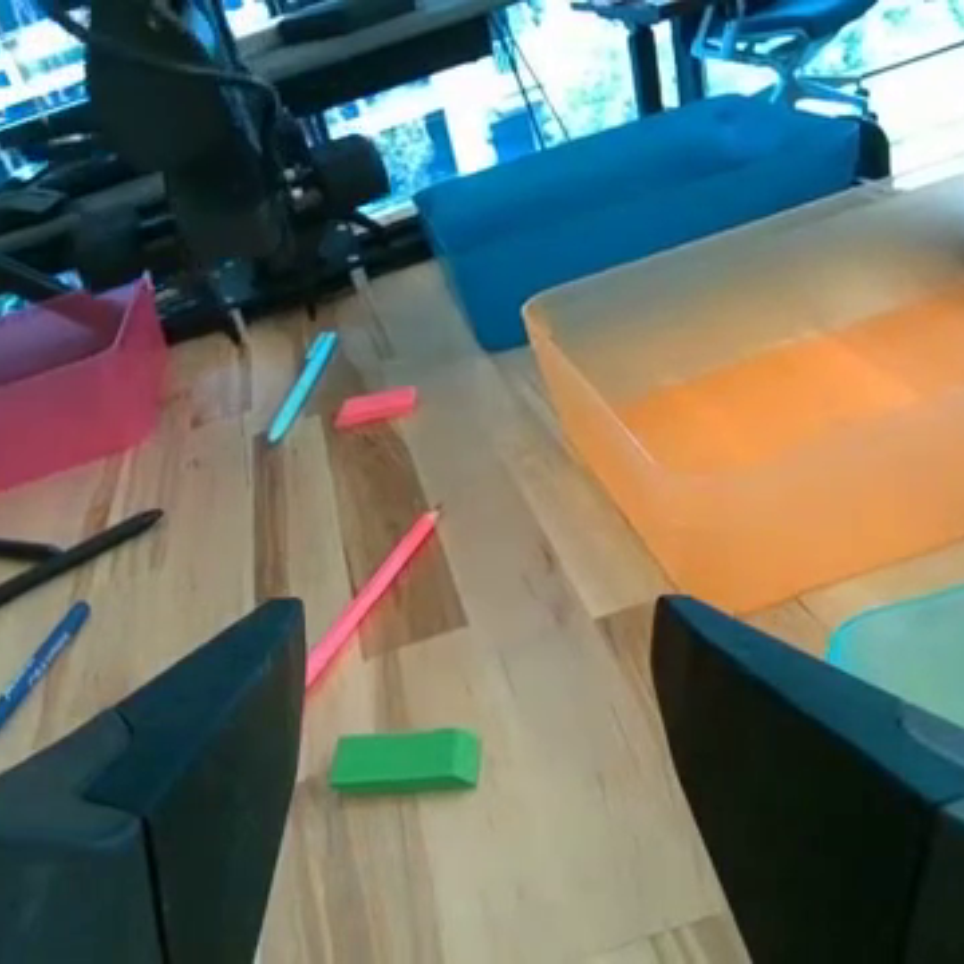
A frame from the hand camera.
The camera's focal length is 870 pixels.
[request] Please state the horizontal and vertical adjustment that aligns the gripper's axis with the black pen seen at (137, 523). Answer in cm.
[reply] 16.0 centimetres to the left; 13.2 centimetres down
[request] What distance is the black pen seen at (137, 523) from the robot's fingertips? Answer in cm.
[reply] approximately 39.8 centimetres
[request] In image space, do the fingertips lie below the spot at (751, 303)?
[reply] yes
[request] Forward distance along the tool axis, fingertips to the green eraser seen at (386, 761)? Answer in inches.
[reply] approximately 5.6 inches
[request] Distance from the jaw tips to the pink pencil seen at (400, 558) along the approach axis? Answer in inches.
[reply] approximately 10.0 inches
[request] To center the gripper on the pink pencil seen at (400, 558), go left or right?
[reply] left
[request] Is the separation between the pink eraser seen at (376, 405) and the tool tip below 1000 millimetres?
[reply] yes
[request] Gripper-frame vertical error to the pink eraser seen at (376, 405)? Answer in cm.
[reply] 8.4 centimetres down
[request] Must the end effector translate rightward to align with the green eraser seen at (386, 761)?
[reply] no
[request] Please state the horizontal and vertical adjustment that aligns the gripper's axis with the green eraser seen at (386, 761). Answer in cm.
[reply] 1.9 centimetres to the left; 13.3 centimetres down
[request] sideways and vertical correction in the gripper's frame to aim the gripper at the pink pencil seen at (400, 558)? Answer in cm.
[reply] 1.5 centimetres to the left; 11.2 centimetres down
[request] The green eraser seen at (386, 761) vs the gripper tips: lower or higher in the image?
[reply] lower
